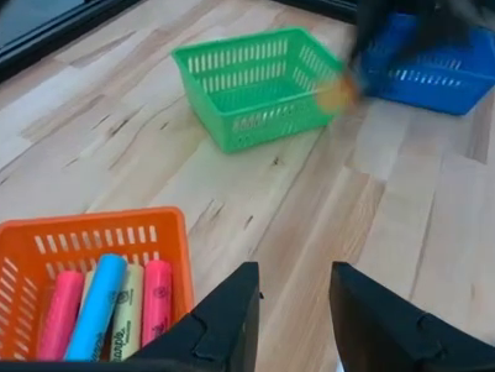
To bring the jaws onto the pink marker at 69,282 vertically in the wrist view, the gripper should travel 0.076 m down.
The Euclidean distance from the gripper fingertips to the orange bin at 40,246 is 0.208 m.
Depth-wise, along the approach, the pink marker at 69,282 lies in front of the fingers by 0.131 m.
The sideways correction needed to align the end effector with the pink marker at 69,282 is 0.135 m to the left.
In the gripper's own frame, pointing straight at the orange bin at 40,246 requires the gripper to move down.
